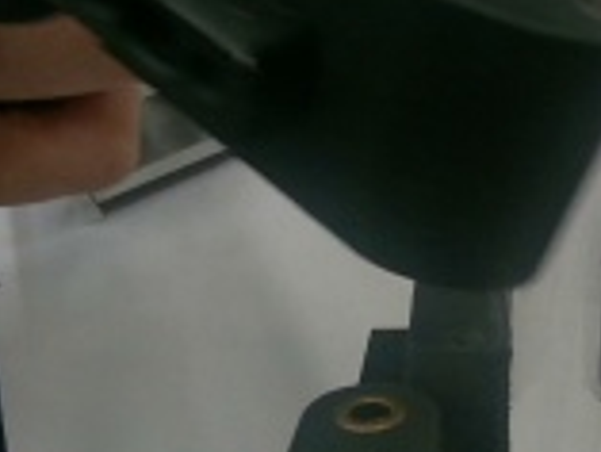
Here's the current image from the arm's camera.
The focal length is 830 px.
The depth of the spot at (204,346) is 9.9 inches.
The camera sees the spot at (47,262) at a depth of 11.8 inches.
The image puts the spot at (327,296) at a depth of 9.9 inches.
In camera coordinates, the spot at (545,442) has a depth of 3.7 inches.
